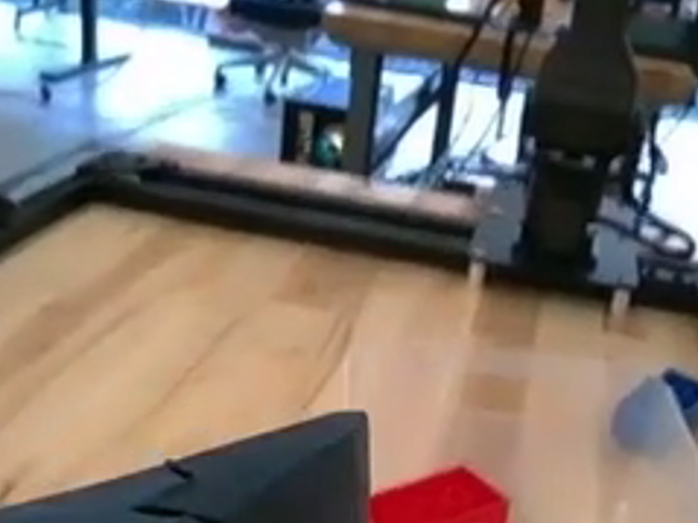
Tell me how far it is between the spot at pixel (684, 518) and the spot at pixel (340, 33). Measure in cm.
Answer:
169.6 centimetres
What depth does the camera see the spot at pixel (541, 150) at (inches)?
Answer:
27.1 inches
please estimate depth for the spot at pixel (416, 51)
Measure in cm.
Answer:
199.6 centimetres
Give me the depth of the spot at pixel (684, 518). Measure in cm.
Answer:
44.6 centimetres
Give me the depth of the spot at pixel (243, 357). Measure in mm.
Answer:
558 millimetres
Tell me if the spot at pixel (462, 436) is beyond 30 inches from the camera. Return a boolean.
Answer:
False
